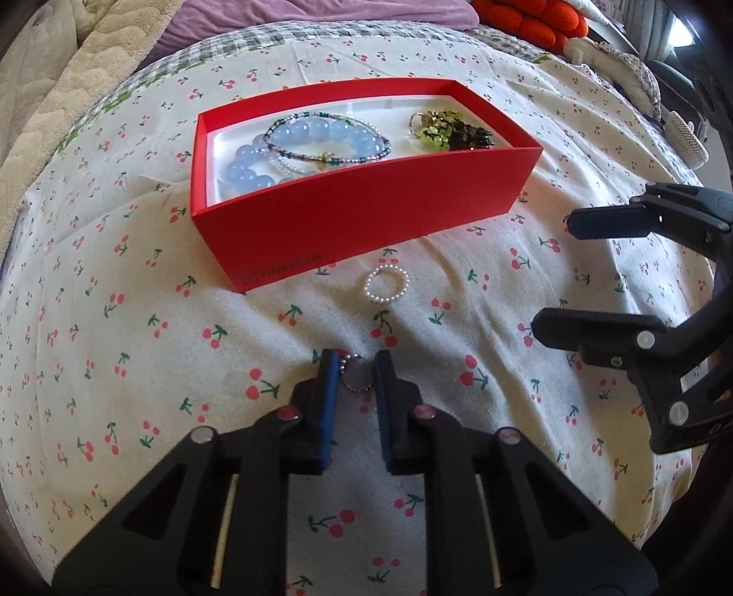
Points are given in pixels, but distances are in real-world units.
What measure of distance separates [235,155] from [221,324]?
0.083m

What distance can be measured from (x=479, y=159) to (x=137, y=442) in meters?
0.211

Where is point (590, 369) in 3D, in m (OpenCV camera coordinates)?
(0.138, 0.047, 0.116)

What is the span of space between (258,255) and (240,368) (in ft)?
0.160

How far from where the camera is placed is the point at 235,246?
0.346 feet

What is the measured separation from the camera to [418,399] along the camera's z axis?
0.285ft

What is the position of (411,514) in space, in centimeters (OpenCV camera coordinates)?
(2.3, 9.3, 8.7)

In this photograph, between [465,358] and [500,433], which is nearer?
[500,433]

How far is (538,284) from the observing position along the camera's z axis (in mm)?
138

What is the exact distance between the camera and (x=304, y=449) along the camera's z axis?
67mm

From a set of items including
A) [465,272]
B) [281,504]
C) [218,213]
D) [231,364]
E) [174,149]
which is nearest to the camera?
[281,504]

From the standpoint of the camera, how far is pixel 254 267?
0.121 meters

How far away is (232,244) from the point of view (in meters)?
0.104

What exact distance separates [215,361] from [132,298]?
0.219 ft

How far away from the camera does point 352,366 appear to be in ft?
0.388

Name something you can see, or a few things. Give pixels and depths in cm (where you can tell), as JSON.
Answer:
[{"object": "cherry-print bedspread", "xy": [138, 366], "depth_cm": 10.4}, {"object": "white pearl ring", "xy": [385, 283]}, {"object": "small metal ring", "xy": [357, 377]}, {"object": "red box", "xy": [366, 215], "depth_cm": 12.1}]

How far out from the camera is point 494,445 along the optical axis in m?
0.065

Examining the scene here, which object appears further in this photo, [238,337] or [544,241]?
[544,241]
